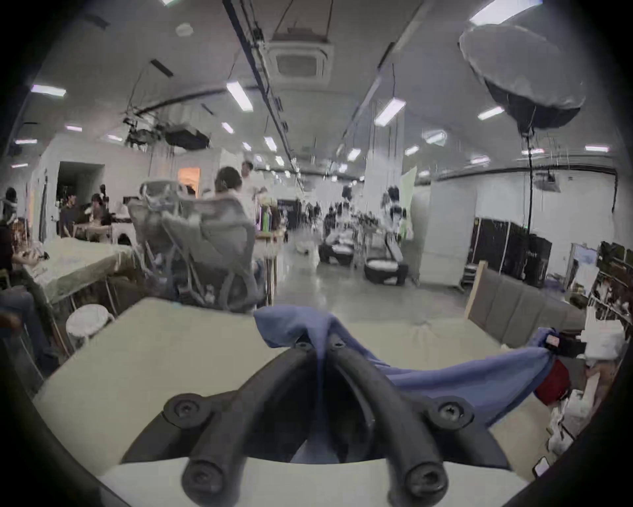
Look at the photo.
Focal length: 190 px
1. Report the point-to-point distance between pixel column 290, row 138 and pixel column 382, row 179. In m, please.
4.4 m.
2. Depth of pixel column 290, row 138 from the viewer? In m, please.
6.9 m.
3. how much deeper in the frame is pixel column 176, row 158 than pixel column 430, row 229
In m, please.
2.6 m.
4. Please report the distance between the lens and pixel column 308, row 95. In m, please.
4.7 m.
